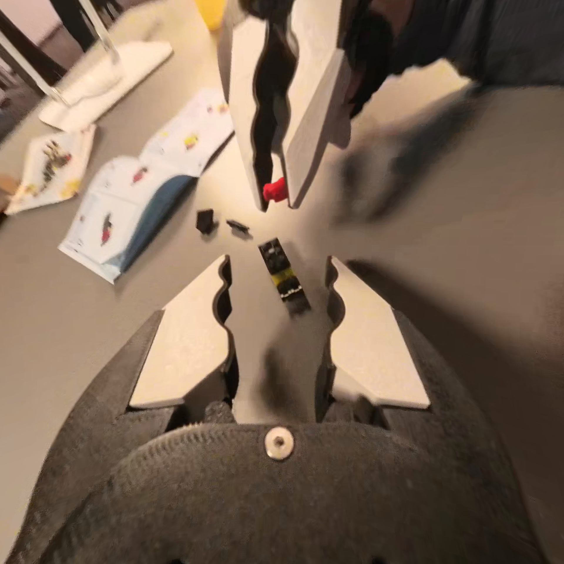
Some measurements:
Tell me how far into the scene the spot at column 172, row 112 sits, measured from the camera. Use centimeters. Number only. 31.6
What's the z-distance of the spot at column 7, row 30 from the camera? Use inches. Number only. 63.7
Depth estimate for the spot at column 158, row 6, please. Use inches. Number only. 20.8
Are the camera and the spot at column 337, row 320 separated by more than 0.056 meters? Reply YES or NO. YES
